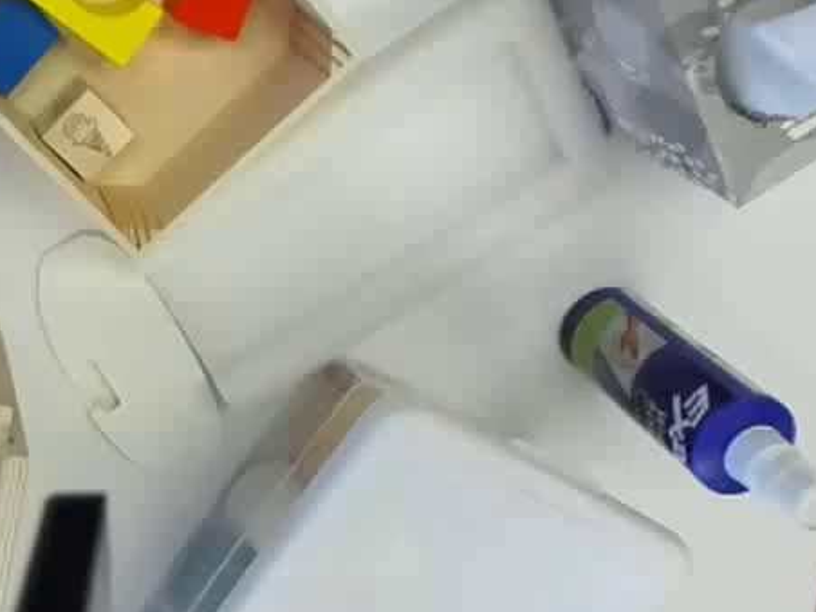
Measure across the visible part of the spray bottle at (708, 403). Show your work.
Real span ~ 4.8 cm
Opposite edges: (672, 454), (733, 369)
Span in pixels = sqrt((733 - 672)**2 + (454 - 369)**2) = 105 px
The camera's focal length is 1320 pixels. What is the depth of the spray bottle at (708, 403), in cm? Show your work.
Distance from the camera = focal length * real span / span in pixels = 1320 * 4.8 / 105 = 60.3 cm
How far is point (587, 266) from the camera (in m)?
0.71
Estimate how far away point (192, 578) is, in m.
0.68
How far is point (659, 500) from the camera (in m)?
0.79
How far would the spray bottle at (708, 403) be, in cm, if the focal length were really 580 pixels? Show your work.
Distance from the camera = focal length * real span / span in pixels = 580 * 4.8 / 105 = 26.5 cm
